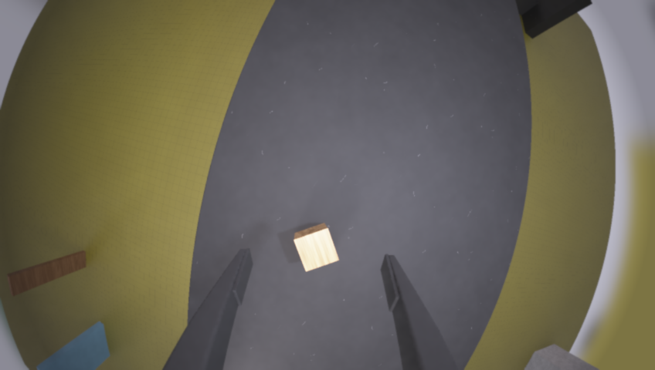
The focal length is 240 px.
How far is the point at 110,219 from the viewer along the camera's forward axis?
3.475 ft

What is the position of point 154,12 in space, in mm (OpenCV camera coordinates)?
(-1269, -1263, 1078)

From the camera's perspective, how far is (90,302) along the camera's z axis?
1.007 m

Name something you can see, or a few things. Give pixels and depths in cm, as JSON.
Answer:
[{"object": "cube", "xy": [315, 247], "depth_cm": 26.2}]

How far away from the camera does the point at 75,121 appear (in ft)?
3.303

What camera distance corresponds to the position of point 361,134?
0.309m

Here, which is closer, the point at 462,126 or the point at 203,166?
the point at 462,126

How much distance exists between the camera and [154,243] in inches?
43.28

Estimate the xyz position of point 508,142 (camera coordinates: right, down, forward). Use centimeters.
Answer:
(32.9, -7.7, 34.0)

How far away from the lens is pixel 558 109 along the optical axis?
4.804 ft

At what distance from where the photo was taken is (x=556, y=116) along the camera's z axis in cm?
145.5

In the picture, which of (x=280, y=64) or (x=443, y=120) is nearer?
(x=280, y=64)

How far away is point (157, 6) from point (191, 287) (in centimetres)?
198.7

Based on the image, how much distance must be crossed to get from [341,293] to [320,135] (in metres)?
0.217

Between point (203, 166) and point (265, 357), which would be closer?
point (265, 357)

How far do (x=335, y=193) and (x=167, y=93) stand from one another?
4.481 feet

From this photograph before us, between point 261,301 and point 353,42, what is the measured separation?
1.301 ft

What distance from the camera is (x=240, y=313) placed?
290 millimetres
